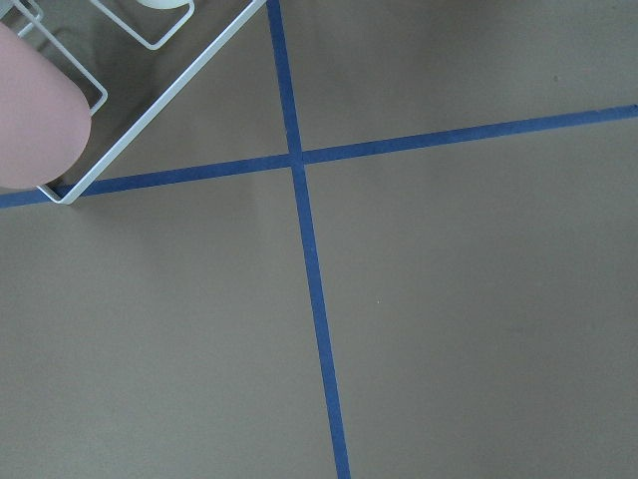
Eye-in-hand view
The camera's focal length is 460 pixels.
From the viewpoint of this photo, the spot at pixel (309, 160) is 13.6 in away.
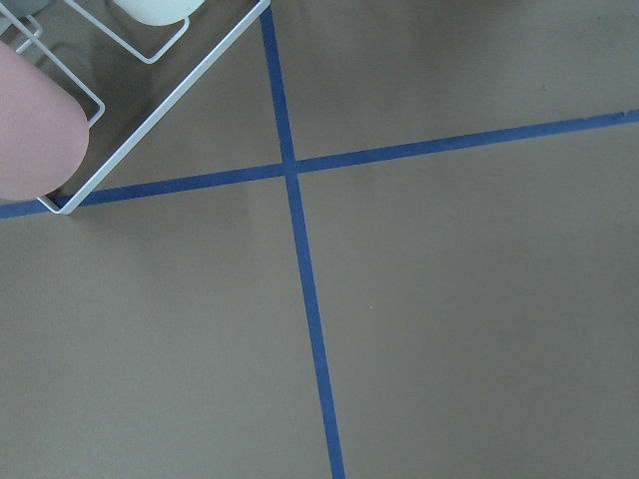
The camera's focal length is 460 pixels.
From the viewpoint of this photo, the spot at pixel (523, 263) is 14.2 in away.
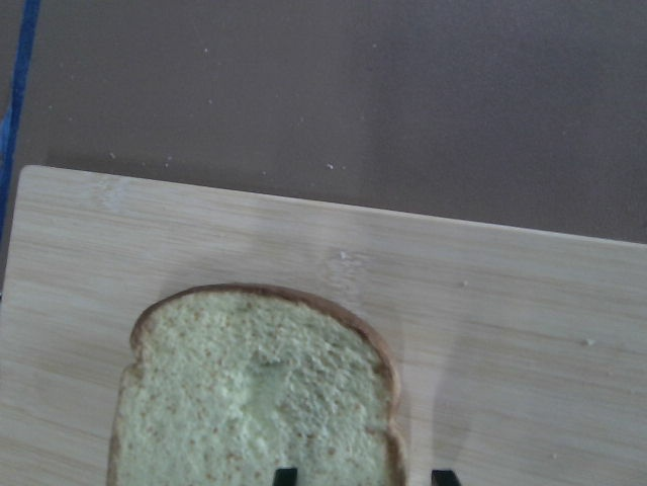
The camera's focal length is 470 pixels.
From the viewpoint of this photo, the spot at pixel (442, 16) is 7.5 in away.
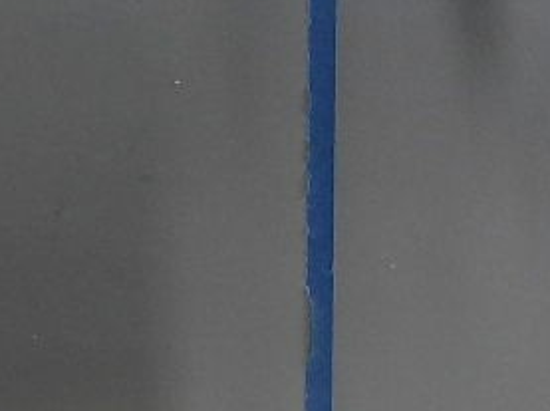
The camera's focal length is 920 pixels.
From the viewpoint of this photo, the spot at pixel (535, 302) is 13.0 in away.
